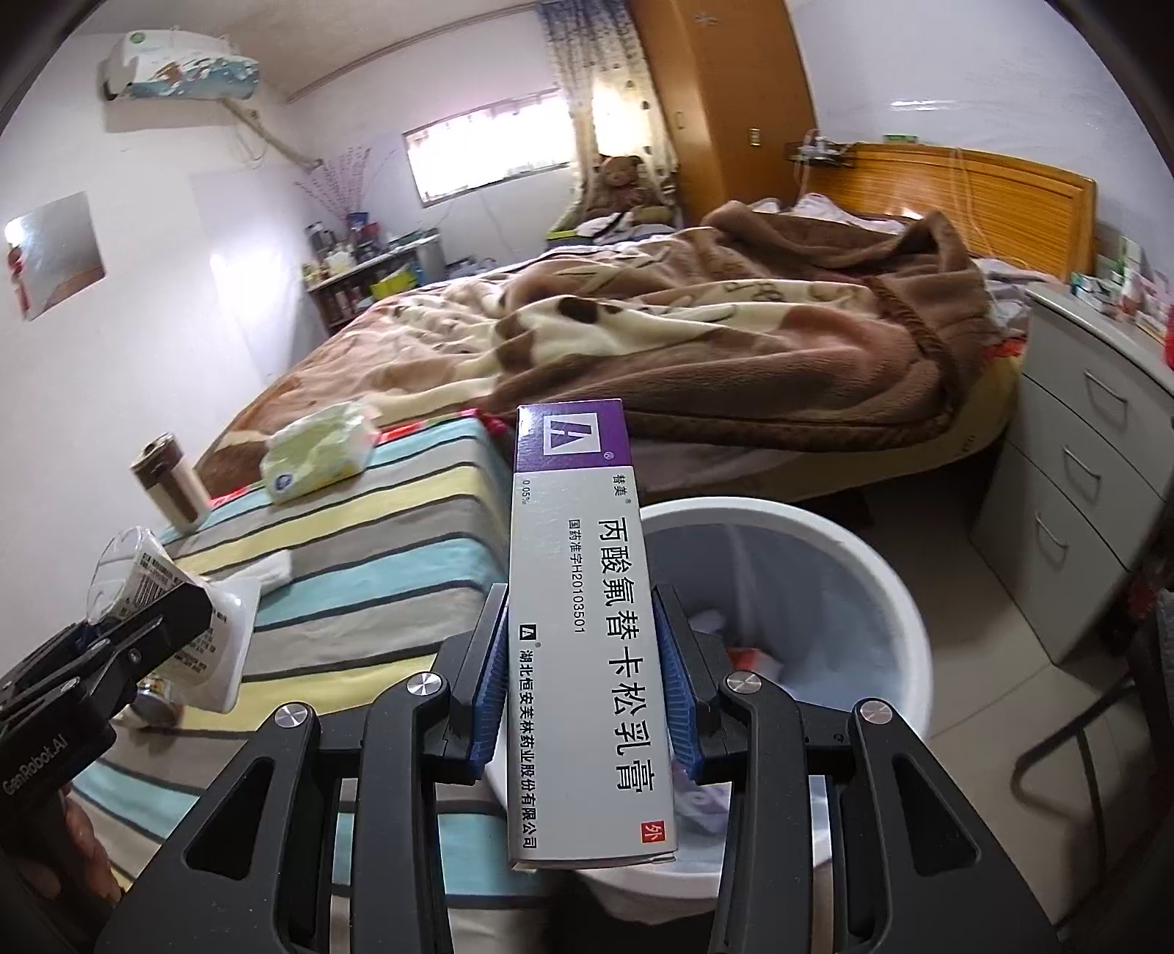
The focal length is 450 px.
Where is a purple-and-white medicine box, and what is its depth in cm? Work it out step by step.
Pixel: (584, 610)
Opposite edges: (509, 638), (655, 630)
Apparent size = sqrt((655 - 509)^2 + (638 - 630)^2) = 146 px
Actual size: about 3.3 cm
Distance from the camera = focal length * actual size / apparent size = 450 * 3.3 / 146 = 10.2 cm
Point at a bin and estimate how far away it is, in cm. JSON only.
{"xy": [892, 588], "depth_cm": 19.9}
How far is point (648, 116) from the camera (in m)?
1.849
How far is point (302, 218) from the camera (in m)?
1.947
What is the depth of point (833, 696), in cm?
23.5
